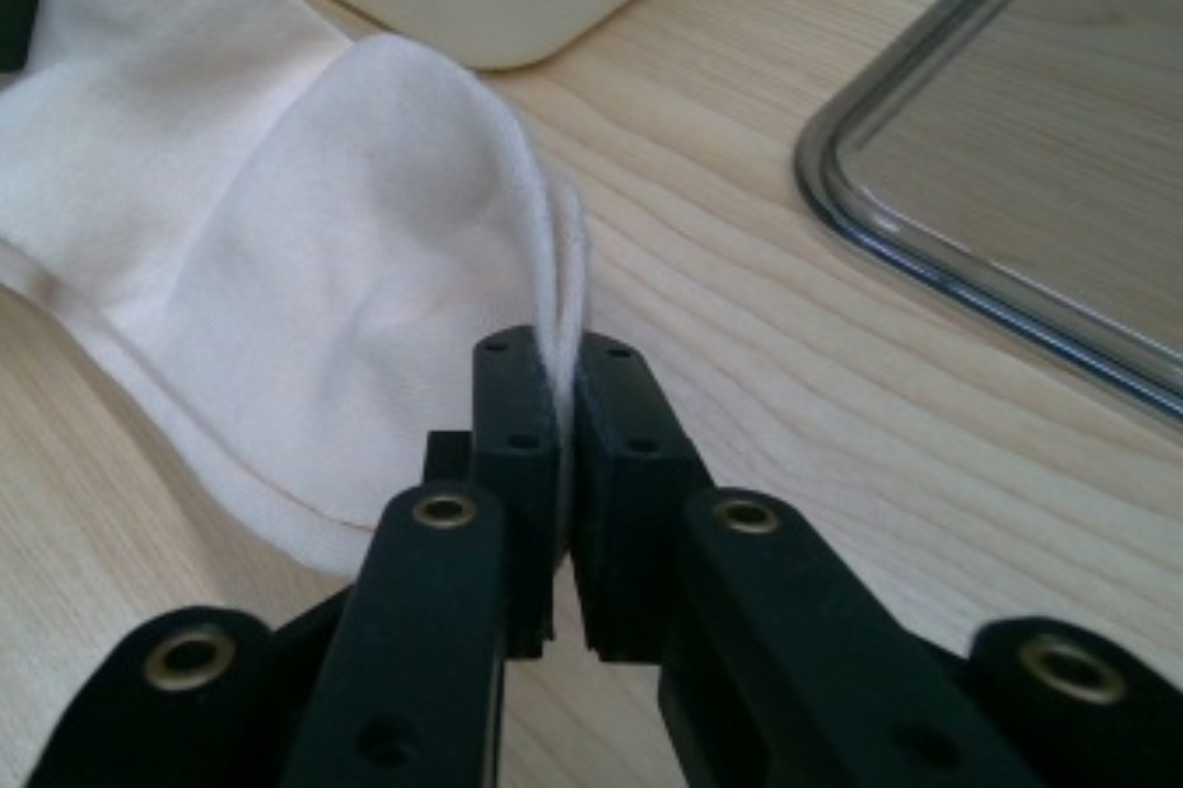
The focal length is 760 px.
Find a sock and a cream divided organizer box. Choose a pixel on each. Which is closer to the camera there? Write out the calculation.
Sock: pixel (257, 190), depth: about 15.1 cm
Cream divided organizer box: pixel (491, 5), depth: about 18.9 cm
Compare the depths: 15.1 < 18.9
Closer to the camera: sock
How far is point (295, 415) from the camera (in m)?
0.120
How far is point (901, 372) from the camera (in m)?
0.150
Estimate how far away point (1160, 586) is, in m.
0.124
